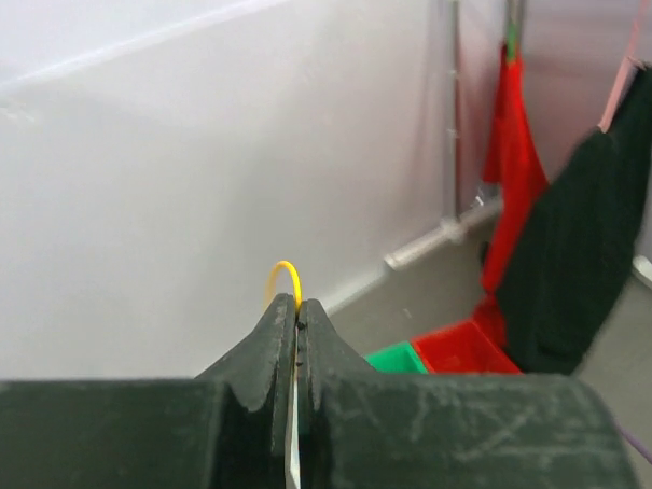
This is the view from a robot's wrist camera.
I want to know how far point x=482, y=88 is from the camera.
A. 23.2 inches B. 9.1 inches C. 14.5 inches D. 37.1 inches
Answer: D. 37.1 inches
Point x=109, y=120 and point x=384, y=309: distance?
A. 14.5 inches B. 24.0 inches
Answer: B. 24.0 inches
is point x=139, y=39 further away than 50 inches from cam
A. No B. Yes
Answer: A. No
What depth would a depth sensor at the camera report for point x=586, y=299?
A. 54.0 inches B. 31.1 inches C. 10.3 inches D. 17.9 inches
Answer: B. 31.1 inches
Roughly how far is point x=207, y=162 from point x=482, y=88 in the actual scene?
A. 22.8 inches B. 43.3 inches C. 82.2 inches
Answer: A. 22.8 inches
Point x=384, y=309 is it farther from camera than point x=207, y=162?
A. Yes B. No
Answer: A. Yes
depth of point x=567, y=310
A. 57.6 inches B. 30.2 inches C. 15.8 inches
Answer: B. 30.2 inches
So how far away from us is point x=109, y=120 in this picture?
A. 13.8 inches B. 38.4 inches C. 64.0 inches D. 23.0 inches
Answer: D. 23.0 inches
